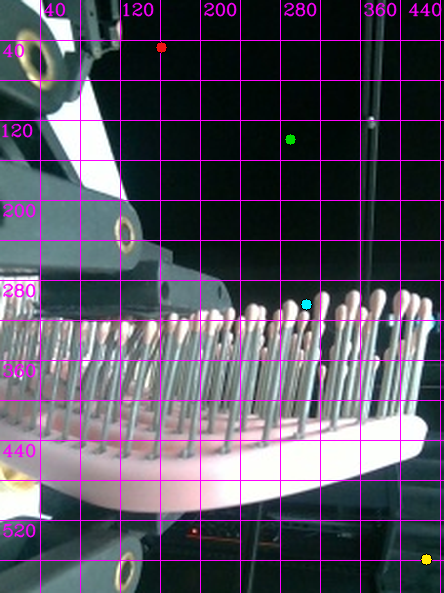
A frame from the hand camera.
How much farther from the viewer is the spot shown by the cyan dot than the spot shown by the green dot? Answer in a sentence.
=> Depth difference is 1 ft.
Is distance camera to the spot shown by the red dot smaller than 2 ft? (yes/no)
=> No
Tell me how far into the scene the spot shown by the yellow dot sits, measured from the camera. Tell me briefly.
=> 6 ft or so.
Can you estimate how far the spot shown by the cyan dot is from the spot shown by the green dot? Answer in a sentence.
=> It's about 2 ft.
